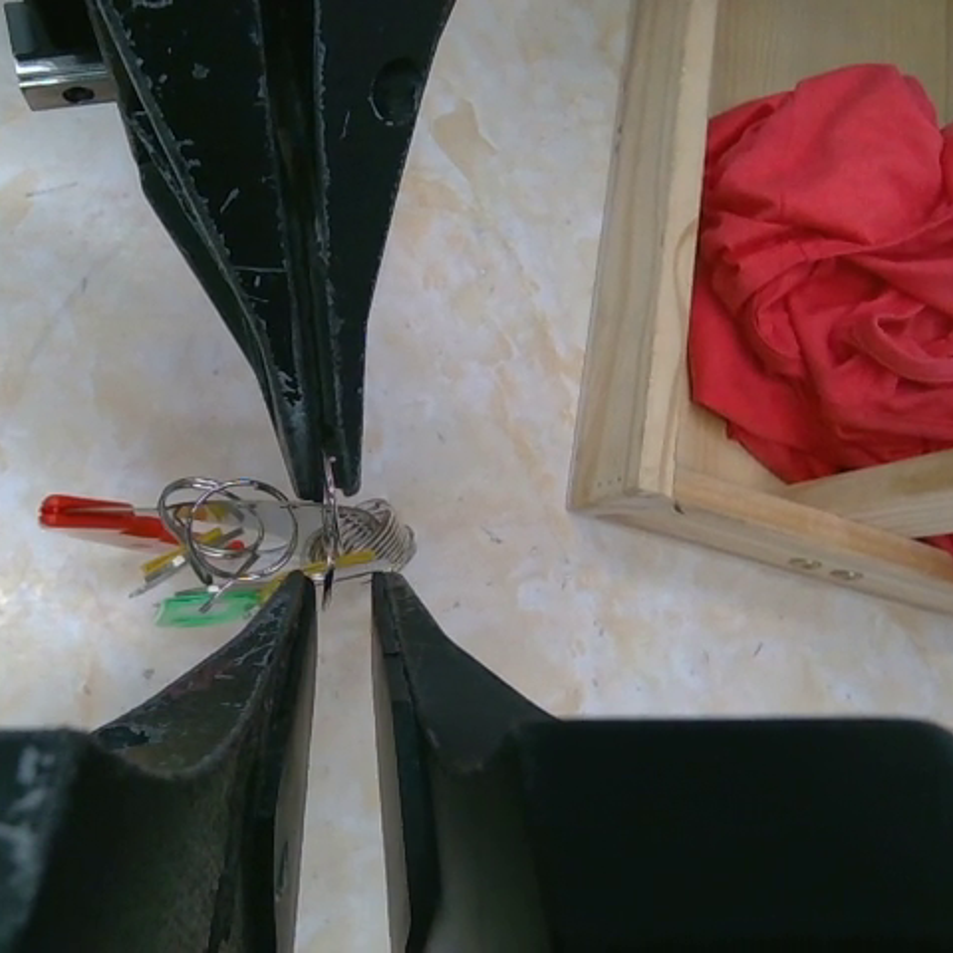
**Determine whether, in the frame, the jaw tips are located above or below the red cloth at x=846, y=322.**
below

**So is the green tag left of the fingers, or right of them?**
left

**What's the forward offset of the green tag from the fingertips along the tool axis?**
6.7 cm

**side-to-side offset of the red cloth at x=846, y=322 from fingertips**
20.7 cm right

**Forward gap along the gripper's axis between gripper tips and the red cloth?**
18.0 cm

